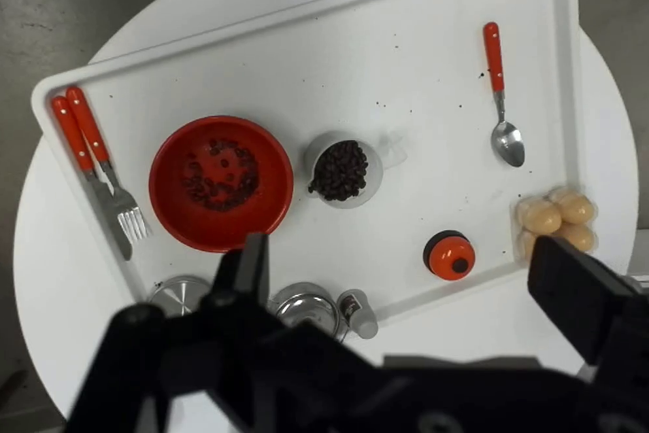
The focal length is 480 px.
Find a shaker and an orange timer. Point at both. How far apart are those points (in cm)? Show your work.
Shaker: at (358, 314), depth ≈ 63.8 cm
Orange timer: at (451, 258), depth ≈ 65.4 cm
Difference in the image plane ≈ 14.8 cm
Depth difference = 65.4 − 63.8 = 1.6 cm
Distance = √(difference in the image plane² + depth difference²) = √(14.8² + 1.6²) = 14.9 cm
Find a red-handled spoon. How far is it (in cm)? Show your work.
Pixel: (497, 86)
Opposite edges: (483, 31), (512, 166)
Apparent span = √((512 − 483)² + (166 − 31)²) = 138 px
Actual span ≈ 18.4 cm
Distance = focal length × actual span ÷ apparent span = 480 × 18.4 ÷ 138 = 64.0 cm
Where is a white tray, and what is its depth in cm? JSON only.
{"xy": [293, 17], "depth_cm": 54.8}
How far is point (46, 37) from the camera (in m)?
1.18
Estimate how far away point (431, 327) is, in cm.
73.6
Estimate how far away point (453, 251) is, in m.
0.65
